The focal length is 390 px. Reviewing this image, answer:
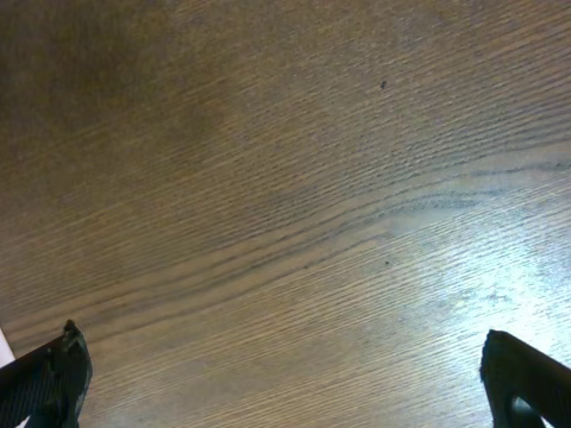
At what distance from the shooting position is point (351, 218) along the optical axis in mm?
199

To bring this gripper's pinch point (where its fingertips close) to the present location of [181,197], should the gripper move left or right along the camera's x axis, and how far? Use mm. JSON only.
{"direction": "left", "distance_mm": 50}

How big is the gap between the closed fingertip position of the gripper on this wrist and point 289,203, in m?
0.109

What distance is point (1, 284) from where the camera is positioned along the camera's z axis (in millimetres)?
201

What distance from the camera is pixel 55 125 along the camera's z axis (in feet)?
0.596

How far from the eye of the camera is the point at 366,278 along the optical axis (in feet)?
0.681

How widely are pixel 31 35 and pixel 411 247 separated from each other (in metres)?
0.210

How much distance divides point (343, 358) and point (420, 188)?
104 millimetres

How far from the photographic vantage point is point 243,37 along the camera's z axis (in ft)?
0.577

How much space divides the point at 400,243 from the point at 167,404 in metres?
0.162

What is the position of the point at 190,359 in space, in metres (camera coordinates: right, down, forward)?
(-0.053, 0.082, 0.216)

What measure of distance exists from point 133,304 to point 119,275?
18 millimetres

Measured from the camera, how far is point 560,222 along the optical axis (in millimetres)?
204

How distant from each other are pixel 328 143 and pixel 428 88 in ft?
0.176

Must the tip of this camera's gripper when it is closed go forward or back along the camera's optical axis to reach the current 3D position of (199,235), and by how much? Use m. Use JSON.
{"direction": "forward", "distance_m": 0.103}

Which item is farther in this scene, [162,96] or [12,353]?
[12,353]

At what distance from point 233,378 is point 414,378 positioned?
10.4 cm

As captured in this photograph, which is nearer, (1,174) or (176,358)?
(1,174)

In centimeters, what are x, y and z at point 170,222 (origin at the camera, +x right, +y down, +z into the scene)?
(-5.9, 0.5, 19.6)

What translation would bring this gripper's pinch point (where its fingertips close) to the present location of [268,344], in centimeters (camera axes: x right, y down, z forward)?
(-0.7, 3.8, 12.0)

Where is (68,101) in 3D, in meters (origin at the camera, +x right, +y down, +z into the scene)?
(-0.103, -0.053, 0.179)

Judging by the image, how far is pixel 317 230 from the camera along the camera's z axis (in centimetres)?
20.0

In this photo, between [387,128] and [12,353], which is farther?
[12,353]

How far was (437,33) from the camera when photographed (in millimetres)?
179

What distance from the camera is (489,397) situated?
3.65 inches
